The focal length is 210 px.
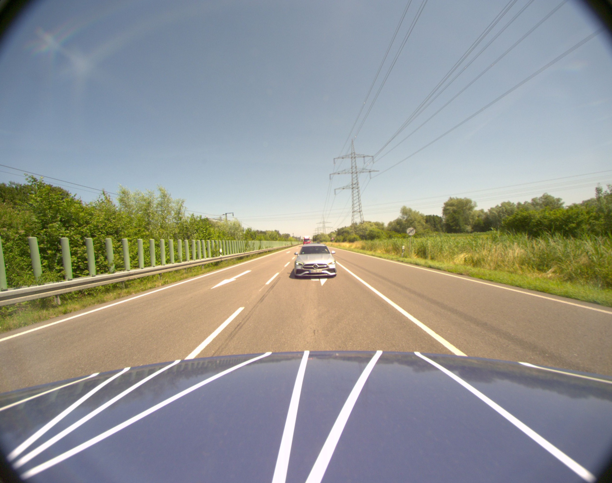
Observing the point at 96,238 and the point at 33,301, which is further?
the point at 96,238

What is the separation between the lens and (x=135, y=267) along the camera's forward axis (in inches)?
424

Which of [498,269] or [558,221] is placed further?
[558,221]

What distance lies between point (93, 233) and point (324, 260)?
9.90 m

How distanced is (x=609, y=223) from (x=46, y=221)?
26514 mm

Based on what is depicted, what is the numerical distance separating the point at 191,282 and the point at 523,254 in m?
14.3

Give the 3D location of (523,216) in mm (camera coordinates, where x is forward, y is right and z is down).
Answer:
(16167, 16279, -2035)

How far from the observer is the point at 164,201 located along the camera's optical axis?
54.3ft

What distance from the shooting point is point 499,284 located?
23.3 ft

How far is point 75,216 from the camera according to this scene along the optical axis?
8.45 metres

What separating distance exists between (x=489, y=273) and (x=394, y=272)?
12.4 feet

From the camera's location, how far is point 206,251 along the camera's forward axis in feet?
57.4

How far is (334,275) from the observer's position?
30.6ft

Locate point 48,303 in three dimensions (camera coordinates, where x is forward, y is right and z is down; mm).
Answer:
(5651, -6813, 1579)

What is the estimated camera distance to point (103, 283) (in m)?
6.79

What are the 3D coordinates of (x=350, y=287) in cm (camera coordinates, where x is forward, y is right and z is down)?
(770, 155, 156)

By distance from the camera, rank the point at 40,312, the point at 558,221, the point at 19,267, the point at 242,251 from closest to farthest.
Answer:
the point at 40,312 → the point at 19,267 → the point at 558,221 → the point at 242,251

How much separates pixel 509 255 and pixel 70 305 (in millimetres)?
16334

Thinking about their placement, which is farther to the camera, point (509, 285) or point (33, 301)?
point (509, 285)

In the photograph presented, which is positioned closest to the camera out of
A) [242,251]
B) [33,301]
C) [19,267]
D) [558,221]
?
[33,301]

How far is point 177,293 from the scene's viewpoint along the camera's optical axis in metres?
7.70

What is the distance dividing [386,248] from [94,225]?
2279cm

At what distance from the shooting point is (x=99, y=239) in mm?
9293
